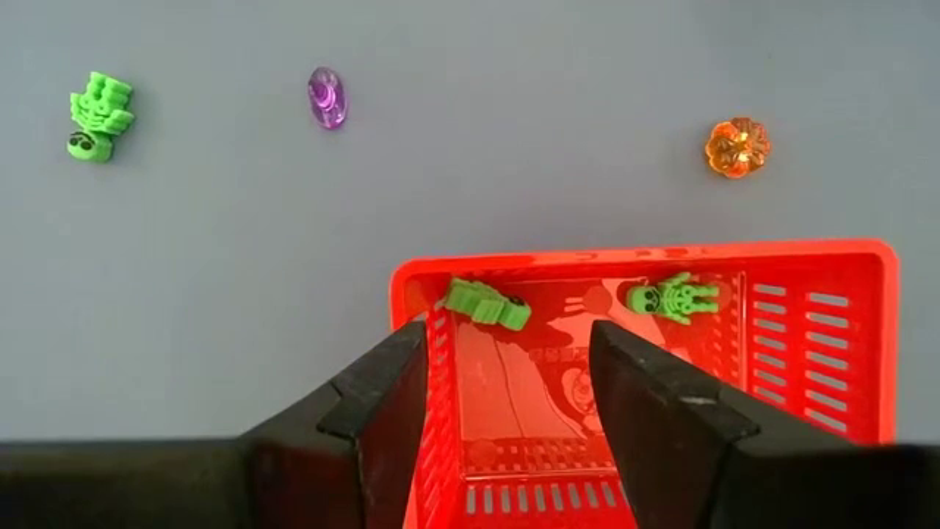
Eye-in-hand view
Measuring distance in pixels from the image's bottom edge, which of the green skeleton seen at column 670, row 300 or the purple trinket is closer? The green skeleton.
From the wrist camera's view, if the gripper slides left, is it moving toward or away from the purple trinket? Toward.
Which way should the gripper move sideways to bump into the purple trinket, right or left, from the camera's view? Left.
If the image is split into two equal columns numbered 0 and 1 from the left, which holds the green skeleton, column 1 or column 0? Column 1.
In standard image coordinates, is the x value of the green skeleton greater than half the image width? Yes.
